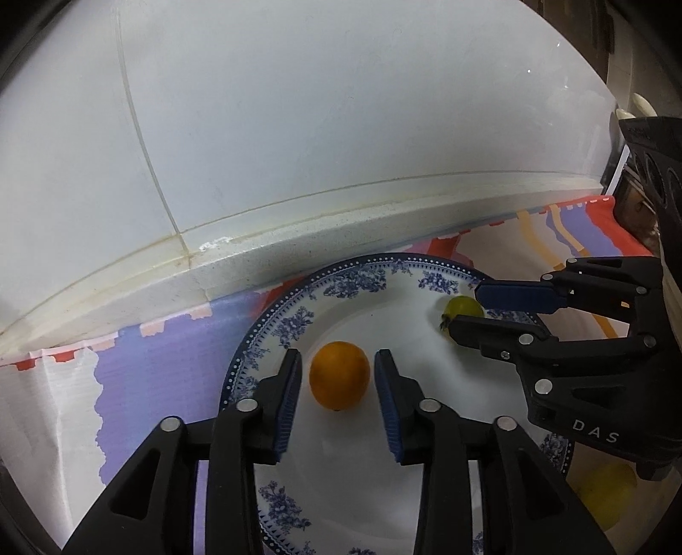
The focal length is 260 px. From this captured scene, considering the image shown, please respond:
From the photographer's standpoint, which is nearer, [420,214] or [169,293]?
[169,293]

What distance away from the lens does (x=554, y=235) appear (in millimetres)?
235

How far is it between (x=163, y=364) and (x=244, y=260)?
0.302 feet

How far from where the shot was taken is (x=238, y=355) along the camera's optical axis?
0.141 m

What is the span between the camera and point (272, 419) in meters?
0.071

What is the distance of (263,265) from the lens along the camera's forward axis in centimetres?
17.0

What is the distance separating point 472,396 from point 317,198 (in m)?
0.158

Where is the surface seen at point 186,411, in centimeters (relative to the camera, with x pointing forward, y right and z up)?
(12.8, -9.2, -7.4)

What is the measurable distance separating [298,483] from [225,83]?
20.0cm

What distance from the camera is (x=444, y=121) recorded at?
14.9cm

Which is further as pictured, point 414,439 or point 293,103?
point 293,103

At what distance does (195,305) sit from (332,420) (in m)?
0.121

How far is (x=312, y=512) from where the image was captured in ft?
0.300

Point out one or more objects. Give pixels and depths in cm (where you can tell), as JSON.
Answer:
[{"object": "yellow-green fruit", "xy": [608, 491]}, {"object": "white blue-patterned plate", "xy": [273, 316], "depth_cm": 16.0}, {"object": "round orange fruit", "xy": [340, 375], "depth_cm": 10.4}]

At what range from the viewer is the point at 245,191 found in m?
0.142

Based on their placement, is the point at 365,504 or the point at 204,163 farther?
the point at 204,163

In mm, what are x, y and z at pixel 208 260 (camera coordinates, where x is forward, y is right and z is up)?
(153, -83, 19)

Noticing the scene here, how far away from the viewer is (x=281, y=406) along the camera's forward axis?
7.7cm
